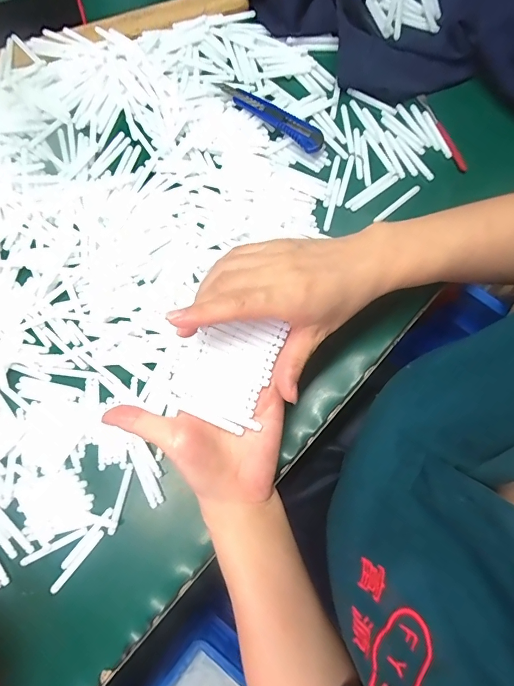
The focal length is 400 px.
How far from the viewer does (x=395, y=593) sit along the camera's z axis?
205 mm

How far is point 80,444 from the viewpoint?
356 millimetres

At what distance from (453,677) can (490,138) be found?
1.466 feet

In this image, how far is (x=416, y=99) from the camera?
426 mm

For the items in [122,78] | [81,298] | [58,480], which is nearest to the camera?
[58,480]

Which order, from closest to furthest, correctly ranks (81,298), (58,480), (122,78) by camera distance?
(58,480)
(81,298)
(122,78)

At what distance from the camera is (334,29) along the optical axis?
0.427 metres

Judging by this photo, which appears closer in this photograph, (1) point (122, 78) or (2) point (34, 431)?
(2) point (34, 431)

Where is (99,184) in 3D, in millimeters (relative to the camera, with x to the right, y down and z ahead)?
(-164, -166, 414)

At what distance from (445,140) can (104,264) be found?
370 mm

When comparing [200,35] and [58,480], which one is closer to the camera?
[58,480]

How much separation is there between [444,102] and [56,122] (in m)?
0.420

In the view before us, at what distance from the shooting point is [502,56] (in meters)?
0.398

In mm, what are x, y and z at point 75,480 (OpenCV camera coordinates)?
(-161, 121, 352)

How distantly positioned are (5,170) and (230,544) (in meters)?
0.434

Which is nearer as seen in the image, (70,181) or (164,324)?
(164,324)

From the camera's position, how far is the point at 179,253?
1.286 feet

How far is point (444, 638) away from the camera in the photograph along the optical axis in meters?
0.183

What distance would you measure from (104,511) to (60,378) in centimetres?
12.9

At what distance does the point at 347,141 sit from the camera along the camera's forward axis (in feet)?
1.375

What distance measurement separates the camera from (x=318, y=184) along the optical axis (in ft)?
1.322

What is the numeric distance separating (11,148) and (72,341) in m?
0.233

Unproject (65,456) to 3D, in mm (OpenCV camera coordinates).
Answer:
(-171, 102, 355)
